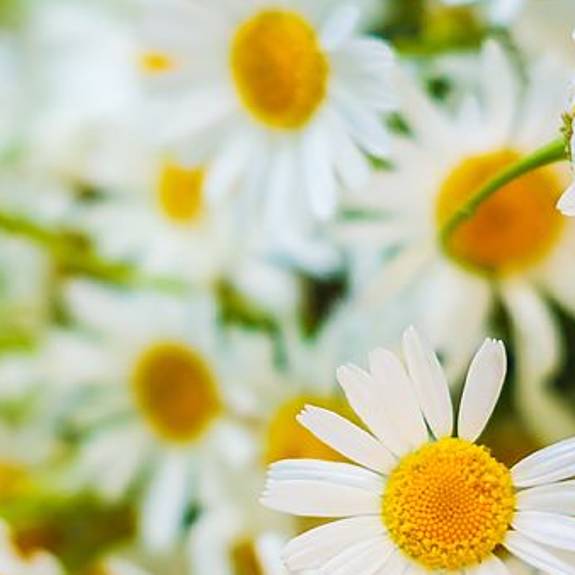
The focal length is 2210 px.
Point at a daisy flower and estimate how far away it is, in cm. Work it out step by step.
Location: (495, 235)
Edges: (410, 82), (557, 426)
Apparent span = √((557 − 410)² + (426 − 82)²) = 374 px
True span ≈ 2.6 cm
Depth = focal length × true span ÷ apparent span = 2210 × 2.6 ÷ 374 = 15.4 cm
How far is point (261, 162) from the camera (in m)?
0.158
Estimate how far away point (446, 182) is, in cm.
15.5
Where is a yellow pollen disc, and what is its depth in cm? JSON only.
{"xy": [448, 504], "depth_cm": 13.4}
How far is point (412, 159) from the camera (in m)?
0.155
